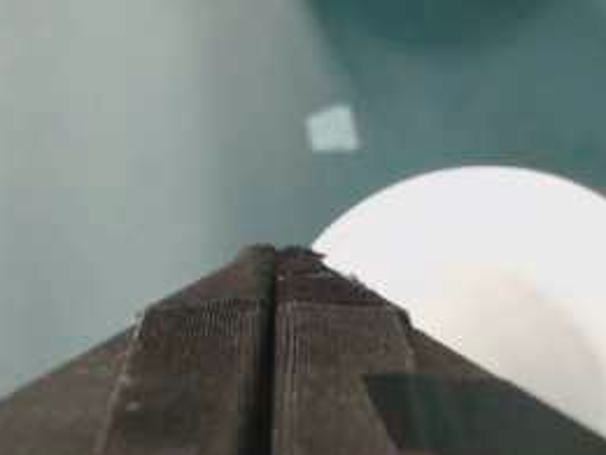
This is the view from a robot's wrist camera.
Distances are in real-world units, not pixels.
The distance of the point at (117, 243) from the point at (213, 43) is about 6.7 centimetres.
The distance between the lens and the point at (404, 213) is 30.4 centimetres.
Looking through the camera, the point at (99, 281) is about 38.1 centimetres away.
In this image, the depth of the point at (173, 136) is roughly 40.1 centimetres.
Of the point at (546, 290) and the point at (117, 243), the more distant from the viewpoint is the point at (117, 243).
